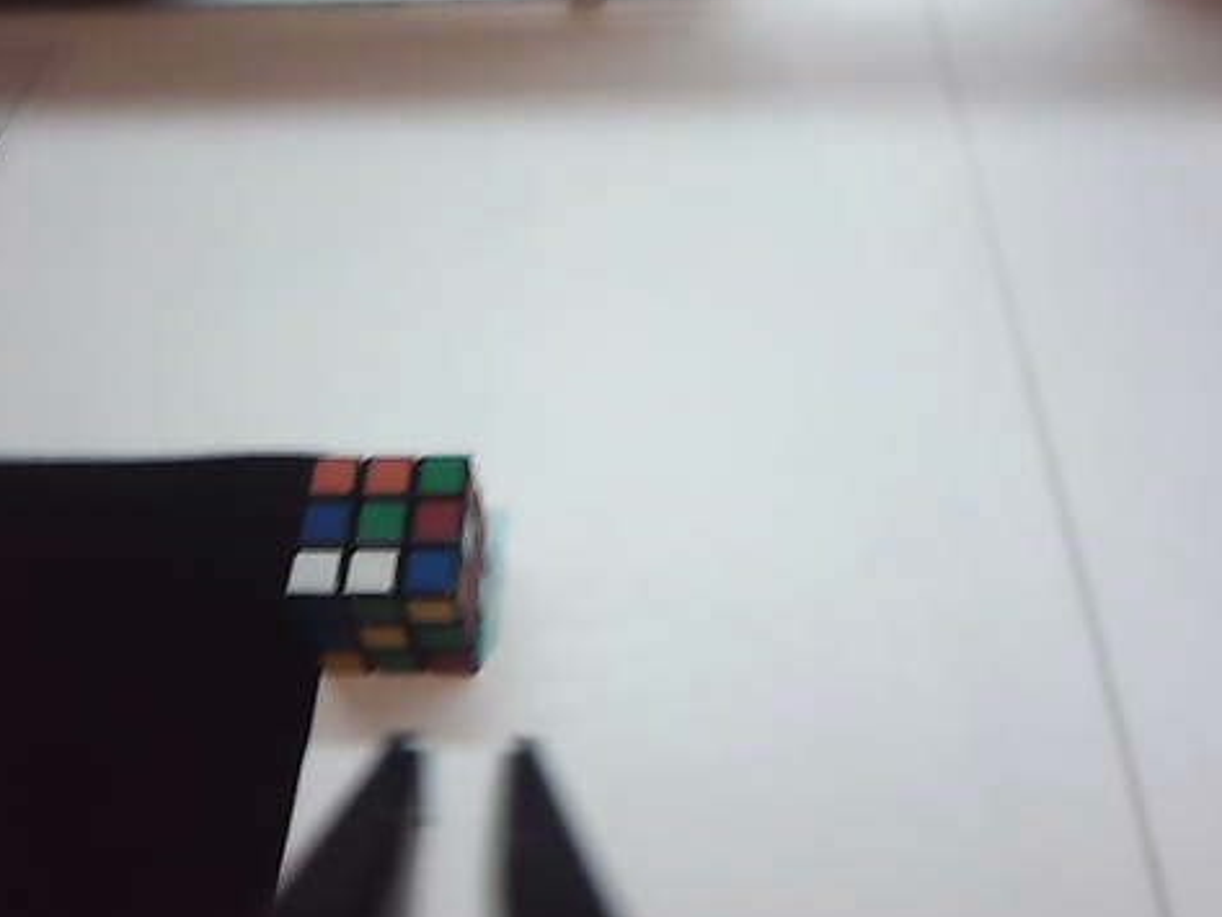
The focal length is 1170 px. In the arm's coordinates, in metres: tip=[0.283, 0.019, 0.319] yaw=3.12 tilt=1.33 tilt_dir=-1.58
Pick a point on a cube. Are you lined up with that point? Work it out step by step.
Cube: pixel (391, 566)
Going straight down, the gripper lands: below the image
Gap right in the image ≈ -0.071 m
Gap up in the image ≈ 0.174 m
Image right, in the arm's axes = (cos(yaw), sin(yaw)) = (cos(3.12), sin(3.12)) = (-1.000, 0.022)
Image up, in the arm's axes = (-sin(yaw), cos(yaw)) = (-0.022, -1.000)
Move = gap right × image right + gap up × image up = -0.071 × (-1.000, 0.022) + 0.174 × (-0.022, -1.000) = (0.067, -0.176) m
Goal = tip + move = (0.283, 0.019) + (0.067, -0.176) = (0.350, -0.157) m
Length of the move = √(0.067² + (-0.176)²) = 0.188 m
Lined up (within 0.02 m)? 0.188 ≥ 0.02, so no
